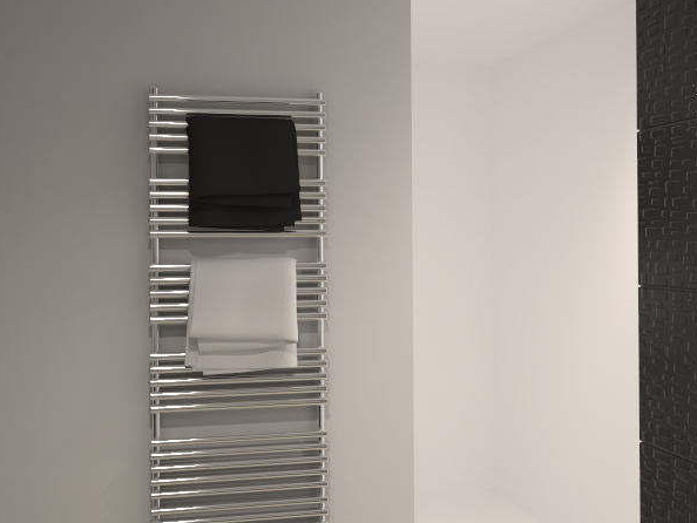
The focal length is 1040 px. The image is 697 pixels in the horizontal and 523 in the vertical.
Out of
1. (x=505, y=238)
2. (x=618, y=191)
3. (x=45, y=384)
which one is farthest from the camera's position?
(x=505, y=238)

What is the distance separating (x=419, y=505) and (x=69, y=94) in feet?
12.4

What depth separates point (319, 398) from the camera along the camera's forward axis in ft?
9.46

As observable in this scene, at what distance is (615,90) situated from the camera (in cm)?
454

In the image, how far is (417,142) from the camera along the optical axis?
6.06 m

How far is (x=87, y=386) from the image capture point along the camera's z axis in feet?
9.18

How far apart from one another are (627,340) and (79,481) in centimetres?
255

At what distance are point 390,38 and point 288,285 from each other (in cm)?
77

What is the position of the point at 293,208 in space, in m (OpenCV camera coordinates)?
(-0.15, -0.14, 2.82)

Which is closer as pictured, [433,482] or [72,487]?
[72,487]

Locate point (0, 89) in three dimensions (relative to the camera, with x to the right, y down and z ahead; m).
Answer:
(-0.90, -0.44, 2.74)

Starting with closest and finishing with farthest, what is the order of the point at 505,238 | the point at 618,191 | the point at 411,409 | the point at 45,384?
the point at 45,384
the point at 411,409
the point at 618,191
the point at 505,238

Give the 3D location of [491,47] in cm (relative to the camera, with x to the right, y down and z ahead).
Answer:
(77, -115, 553)

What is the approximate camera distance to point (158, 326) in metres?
2.81

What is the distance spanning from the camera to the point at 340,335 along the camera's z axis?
2.93m

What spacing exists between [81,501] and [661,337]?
1.69 metres

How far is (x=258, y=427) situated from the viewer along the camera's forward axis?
289cm

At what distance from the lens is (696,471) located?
1.66 metres

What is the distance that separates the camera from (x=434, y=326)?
20.0 feet

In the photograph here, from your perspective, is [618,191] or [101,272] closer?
[101,272]

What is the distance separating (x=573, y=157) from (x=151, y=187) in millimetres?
2743

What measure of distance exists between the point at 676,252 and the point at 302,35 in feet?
4.91

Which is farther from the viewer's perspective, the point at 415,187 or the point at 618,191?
the point at 415,187
